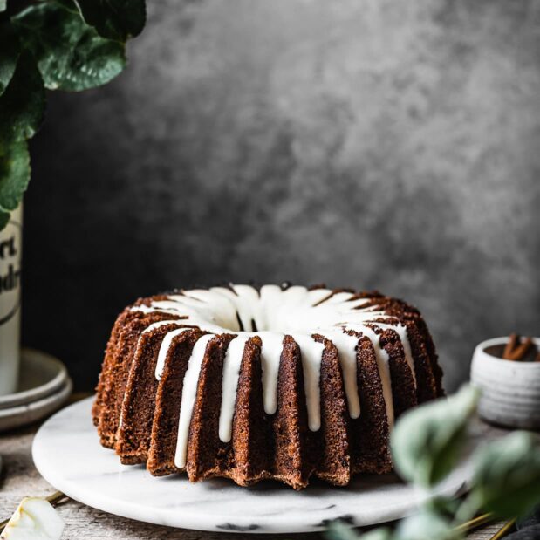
Of the browned cake crust at pixel (256, 429) and the point at (297, 92), the one with the larger depth is the point at (297, 92).
The camera is separated from the white glaze drizzle at pixel (273, 330) by 1033 mm.
Out of the marble cake platter at pixel (211, 499) and the point at (199, 85), closest to the camera is the marble cake platter at pixel (211, 499).
From where the picture was taken, the point at (228, 439) is about 930 mm away.
The camera is separated from the point at (116, 468) by 963 mm.
